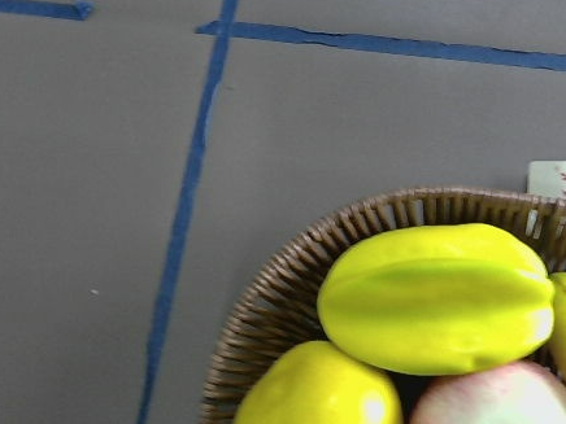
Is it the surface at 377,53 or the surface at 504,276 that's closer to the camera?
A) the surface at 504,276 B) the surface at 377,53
A

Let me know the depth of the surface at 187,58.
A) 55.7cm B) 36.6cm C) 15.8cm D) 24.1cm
B

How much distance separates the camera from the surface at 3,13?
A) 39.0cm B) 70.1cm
A

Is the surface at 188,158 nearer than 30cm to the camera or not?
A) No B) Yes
A

